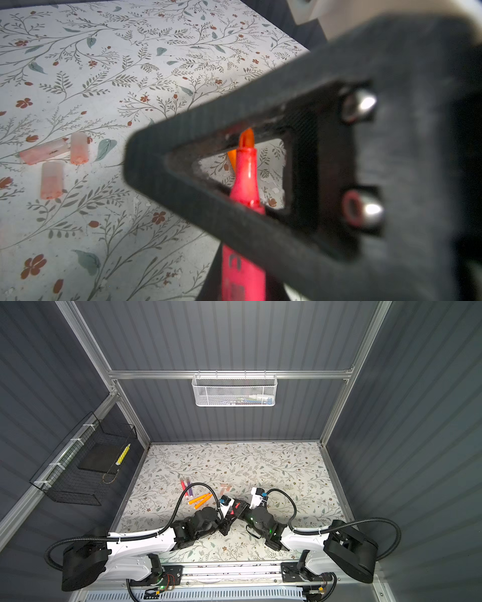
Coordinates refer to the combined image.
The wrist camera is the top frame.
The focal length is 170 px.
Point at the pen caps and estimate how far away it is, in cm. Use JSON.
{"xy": [52, 179], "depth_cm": 18.6}
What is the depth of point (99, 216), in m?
0.182
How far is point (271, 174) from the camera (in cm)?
25.8
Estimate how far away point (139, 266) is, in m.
0.169
